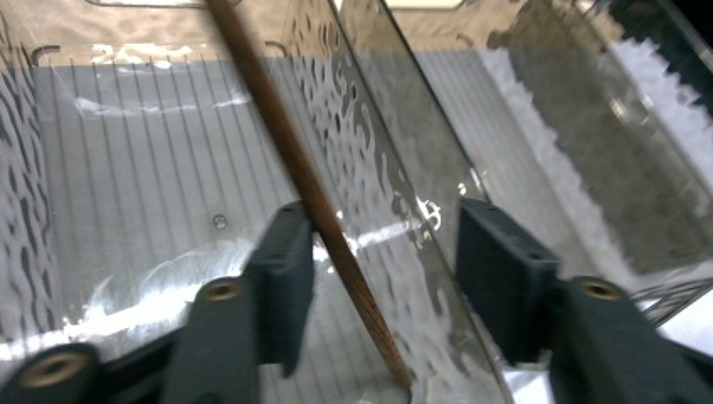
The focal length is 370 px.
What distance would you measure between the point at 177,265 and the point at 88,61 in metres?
0.135

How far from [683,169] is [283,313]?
30.9 centimetres

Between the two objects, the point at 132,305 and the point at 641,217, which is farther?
the point at 641,217

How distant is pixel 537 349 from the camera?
7.7 cm

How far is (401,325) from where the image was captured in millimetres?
195

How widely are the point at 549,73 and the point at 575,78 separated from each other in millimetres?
23

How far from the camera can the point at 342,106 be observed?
205mm

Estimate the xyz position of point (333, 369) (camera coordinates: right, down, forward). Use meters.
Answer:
(-0.012, 0.088, 0.192)

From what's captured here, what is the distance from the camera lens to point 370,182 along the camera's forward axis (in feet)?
0.637

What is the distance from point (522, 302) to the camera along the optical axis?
7.3 cm

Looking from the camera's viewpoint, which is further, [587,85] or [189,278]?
[587,85]

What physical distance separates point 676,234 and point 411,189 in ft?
0.649

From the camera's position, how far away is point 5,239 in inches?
5.04

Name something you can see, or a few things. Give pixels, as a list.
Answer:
- brown chopstick (303,180)

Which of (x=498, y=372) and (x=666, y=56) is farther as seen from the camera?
(x=666, y=56)

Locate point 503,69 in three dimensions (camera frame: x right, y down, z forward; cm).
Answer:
(13.1, -11.8, 32.4)

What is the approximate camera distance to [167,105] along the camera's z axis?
0.218m

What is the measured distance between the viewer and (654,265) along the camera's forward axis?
24.9cm
